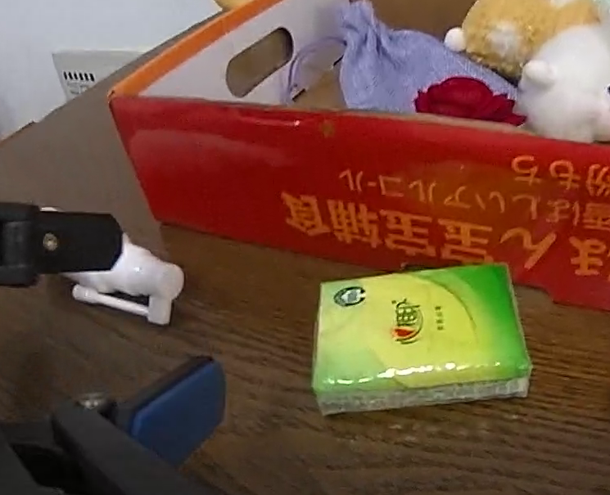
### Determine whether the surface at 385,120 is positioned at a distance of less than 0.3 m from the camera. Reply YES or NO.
YES.

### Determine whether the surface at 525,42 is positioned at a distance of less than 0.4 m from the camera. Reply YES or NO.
YES.

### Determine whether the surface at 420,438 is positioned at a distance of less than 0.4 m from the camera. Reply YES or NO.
YES.

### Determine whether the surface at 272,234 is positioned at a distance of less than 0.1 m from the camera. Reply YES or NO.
NO.

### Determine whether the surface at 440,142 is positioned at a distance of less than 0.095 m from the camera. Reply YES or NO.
NO.

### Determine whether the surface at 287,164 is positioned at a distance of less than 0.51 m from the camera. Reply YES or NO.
YES.

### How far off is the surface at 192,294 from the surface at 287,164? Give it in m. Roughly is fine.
0.07 m.

